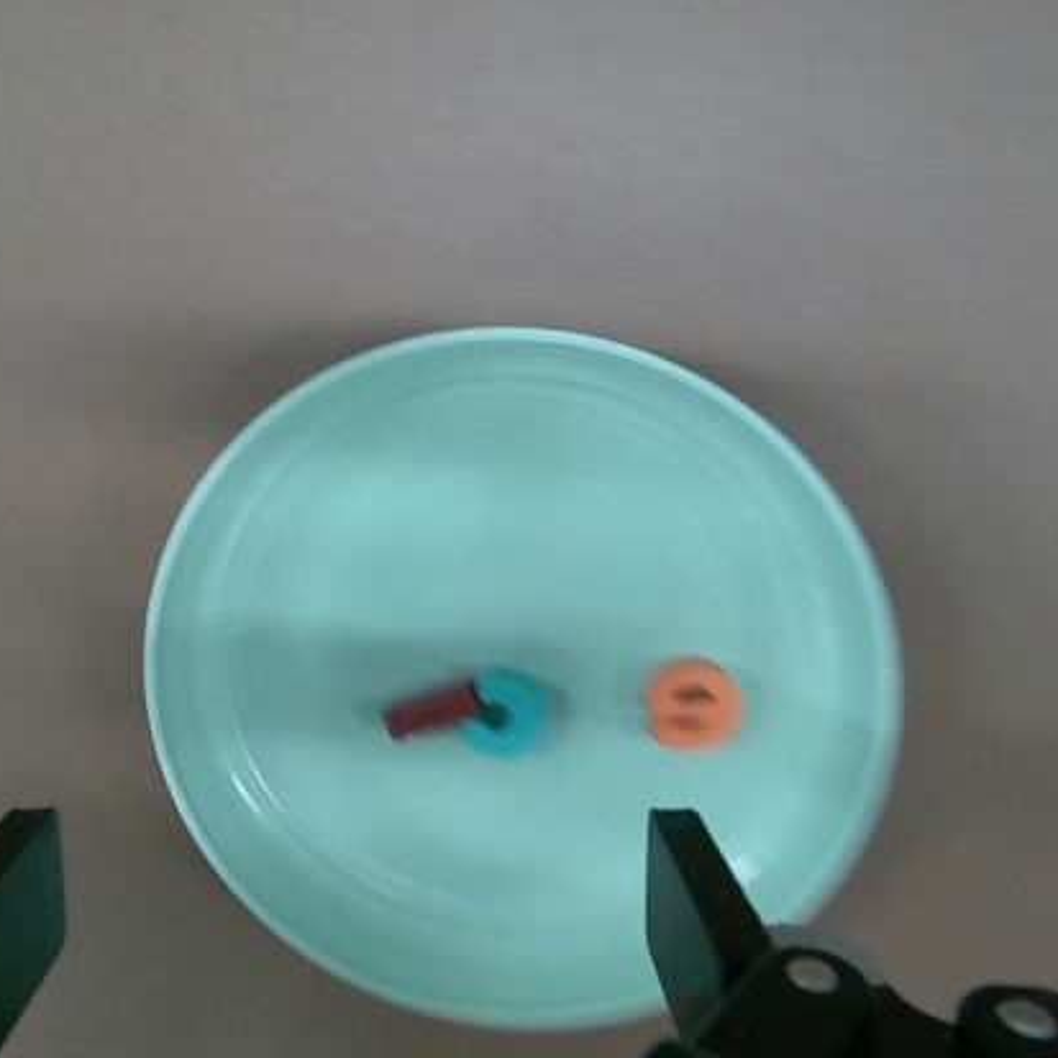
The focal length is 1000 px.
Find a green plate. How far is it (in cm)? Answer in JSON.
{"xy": [557, 508], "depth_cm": 26.9}
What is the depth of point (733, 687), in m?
0.268
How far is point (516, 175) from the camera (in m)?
0.257
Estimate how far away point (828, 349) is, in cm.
25.6
